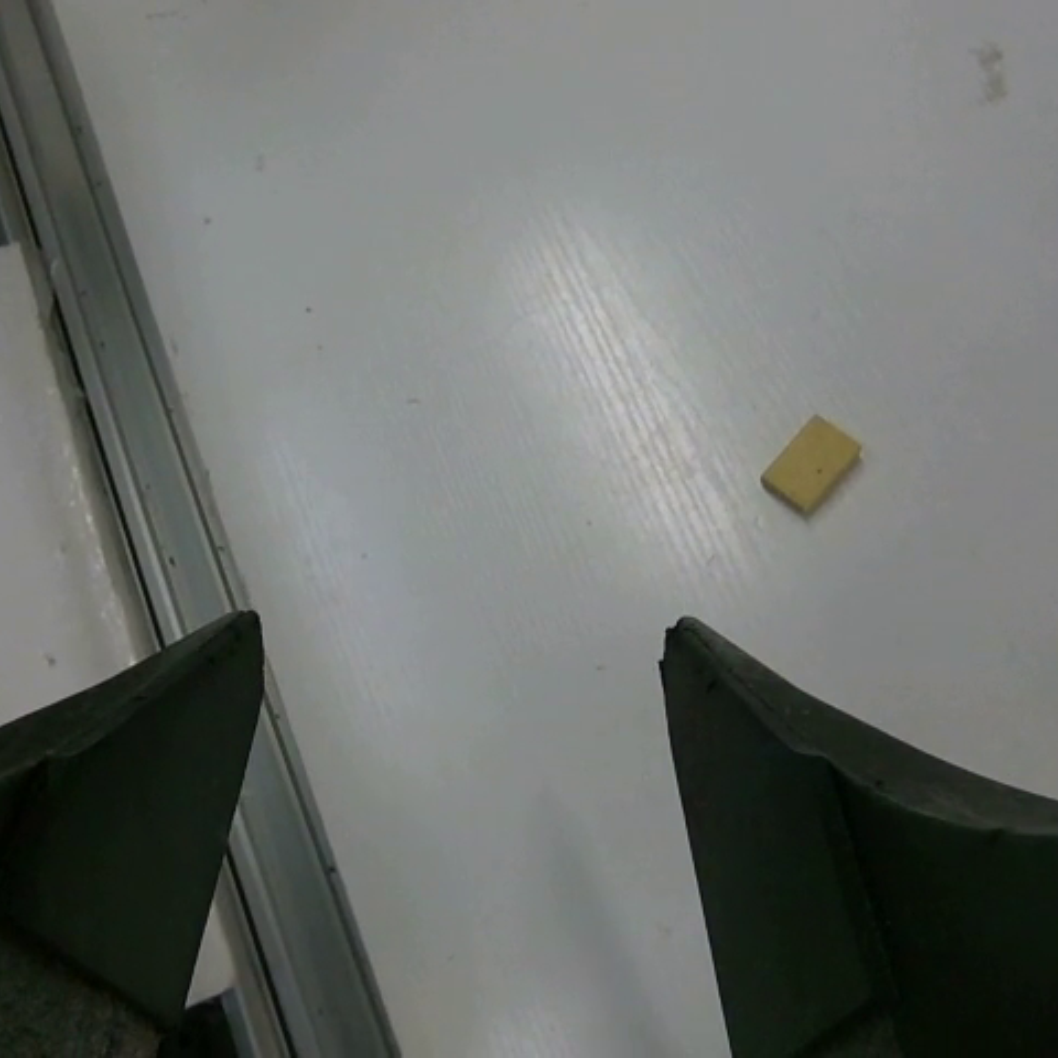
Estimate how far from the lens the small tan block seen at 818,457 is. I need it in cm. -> 32.9 centimeters or so.
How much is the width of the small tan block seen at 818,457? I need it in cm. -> Around 2.2 centimeters across.
